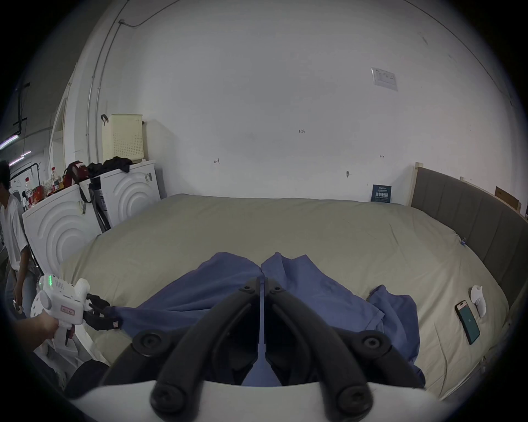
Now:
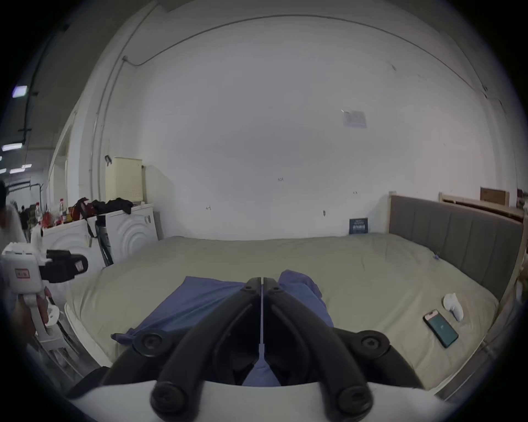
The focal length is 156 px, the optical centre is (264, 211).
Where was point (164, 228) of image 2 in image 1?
[167, 186]
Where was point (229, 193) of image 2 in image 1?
[241, 144]
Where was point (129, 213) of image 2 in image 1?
[127, 171]
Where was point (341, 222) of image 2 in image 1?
[364, 187]
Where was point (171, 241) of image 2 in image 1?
[174, 202]
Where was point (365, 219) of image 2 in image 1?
[389, 188]
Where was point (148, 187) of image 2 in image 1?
[149, 144]
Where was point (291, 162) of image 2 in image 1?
[314, 114]
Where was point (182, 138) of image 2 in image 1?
[188, 87]
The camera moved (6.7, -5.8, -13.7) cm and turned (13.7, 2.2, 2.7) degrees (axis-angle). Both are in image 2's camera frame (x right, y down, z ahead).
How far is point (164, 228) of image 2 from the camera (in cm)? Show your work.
Match in image 1: (167, 186)
Lens distortion: too large to triangulate
Depth: about 143.9 cm
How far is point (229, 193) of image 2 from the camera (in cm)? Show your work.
Match in image 1: (241, 144)
Lens distortion: small
Without the rotation = (241, 144) rotated by (-13.7, -2.2, -2.7) degrees = (234, 186)
Shift in y = 186 - 193 = -7 px, too small to triangulate
Depth: about 127.2 cm
